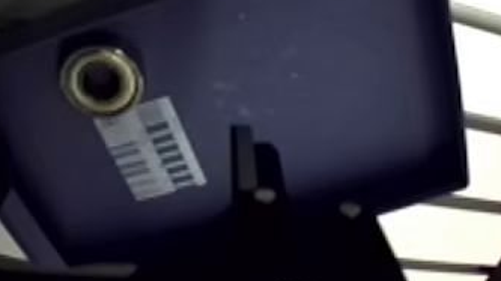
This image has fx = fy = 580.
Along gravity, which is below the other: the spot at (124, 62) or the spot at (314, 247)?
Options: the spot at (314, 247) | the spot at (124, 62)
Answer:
the spot at (124, 62)
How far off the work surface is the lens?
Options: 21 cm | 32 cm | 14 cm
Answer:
21 cm
